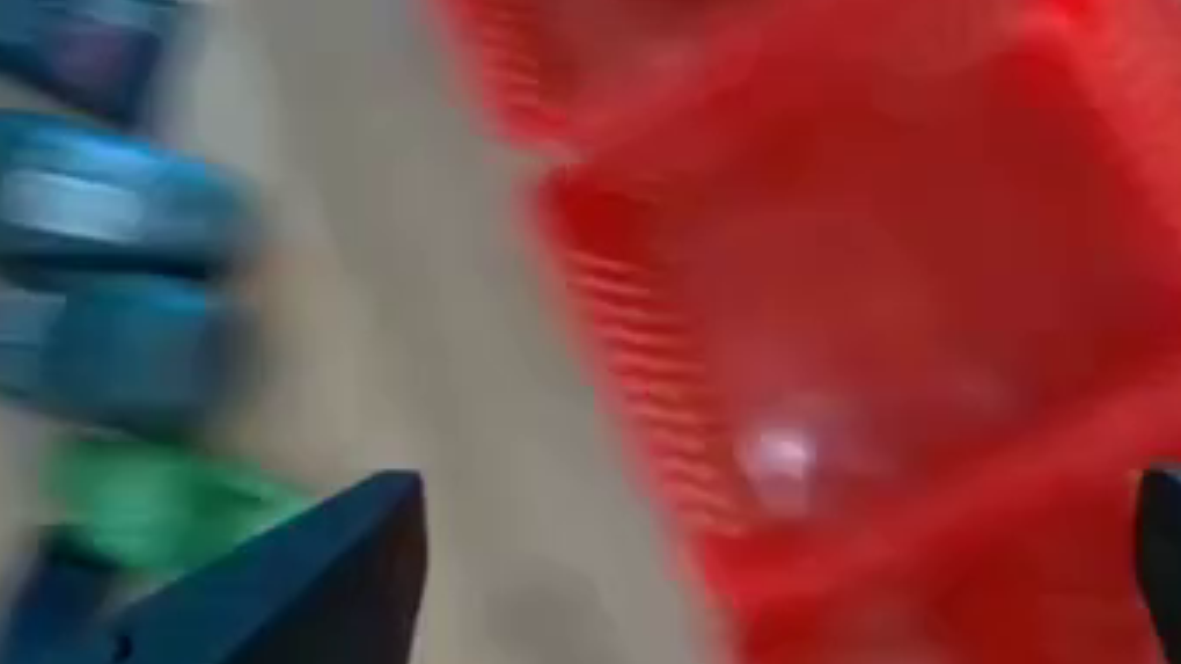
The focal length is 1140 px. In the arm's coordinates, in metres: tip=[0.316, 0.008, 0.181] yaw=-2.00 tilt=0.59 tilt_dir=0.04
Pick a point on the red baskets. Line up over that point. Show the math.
Red baskets: pixel (984, 311)
Going straight down, the gripper lands at: (934, 529)
Offset right in the picture ≈ 0.010 m
Offset up in the picture ≈ 0.055 m
Picture right, in the arm's axes = (cos(yaw), sin(yaw)) = (cos(-2.00), sin(-2.00)) = (-0.416, -0.909)
Picture up, in the arm's axes = (-sin(yaw), cos(yaw)) = (0.909, -0.416)
Move = offset right × picture right + offset up × picture up = 0.010 × (-0.416, -0.909) + 0.055 × (0.909, -0.416) = (0.046, -0.032) m
Target = tip + move = (0.316, 0.008) + (0.046, -0.032) = (0.362, -0.024) m
Distance to move = √(0.046² + (-0.032)²) = 0.056 m
Lined up before moving (within 0.02 m)? 0.056 ≥ 0.02, so no
